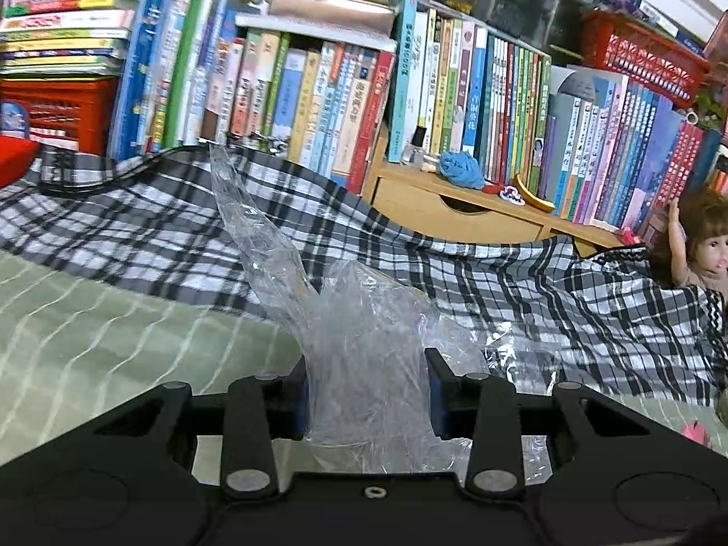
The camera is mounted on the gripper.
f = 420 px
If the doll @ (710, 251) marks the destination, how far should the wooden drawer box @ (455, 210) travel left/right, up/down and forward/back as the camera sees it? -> 35.7 cm to the right / 5.5 cm down / 11.4 cm back
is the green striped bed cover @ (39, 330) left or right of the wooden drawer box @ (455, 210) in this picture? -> left
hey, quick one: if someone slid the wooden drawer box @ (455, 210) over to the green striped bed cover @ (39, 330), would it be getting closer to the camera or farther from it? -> closer
